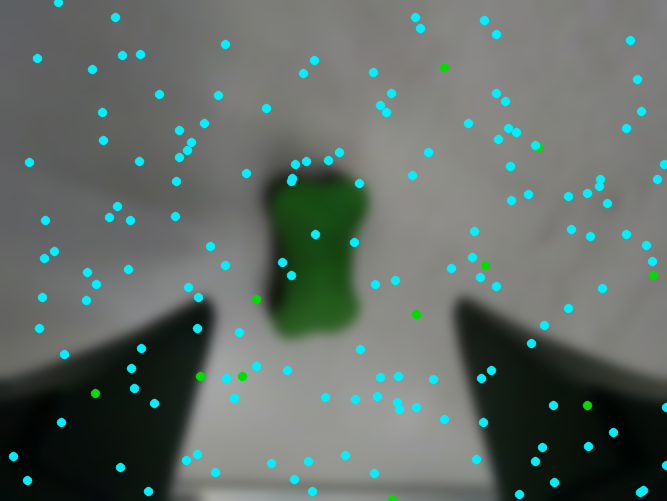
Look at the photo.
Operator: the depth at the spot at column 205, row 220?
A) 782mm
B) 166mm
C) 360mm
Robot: B
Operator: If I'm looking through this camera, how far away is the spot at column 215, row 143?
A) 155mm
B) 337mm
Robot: A
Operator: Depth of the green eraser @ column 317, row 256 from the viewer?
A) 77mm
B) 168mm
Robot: B
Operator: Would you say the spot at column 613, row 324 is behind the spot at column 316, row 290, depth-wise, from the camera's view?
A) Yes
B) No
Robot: A
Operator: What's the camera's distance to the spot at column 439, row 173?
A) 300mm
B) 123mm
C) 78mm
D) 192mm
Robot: D
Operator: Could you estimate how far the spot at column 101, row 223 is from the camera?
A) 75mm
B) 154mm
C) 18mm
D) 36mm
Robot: B
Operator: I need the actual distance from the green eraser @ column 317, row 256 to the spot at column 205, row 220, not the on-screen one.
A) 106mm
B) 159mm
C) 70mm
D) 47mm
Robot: D
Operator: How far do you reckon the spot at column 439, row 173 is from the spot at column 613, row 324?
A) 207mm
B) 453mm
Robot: A
